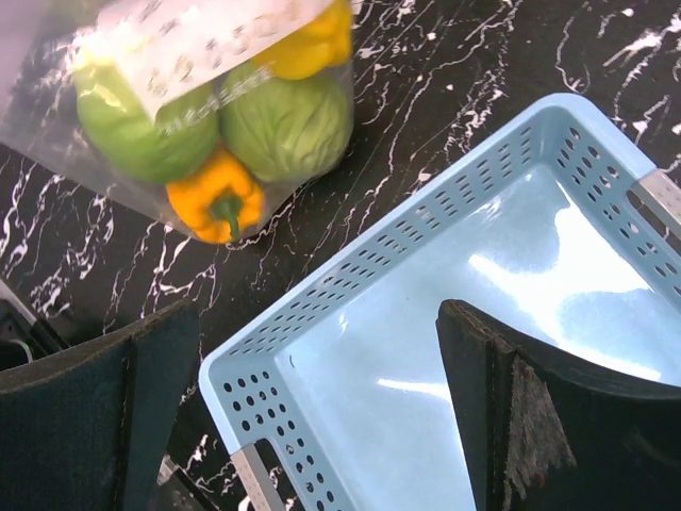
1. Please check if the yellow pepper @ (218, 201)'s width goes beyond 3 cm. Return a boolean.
true
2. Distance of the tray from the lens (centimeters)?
29.4 cm
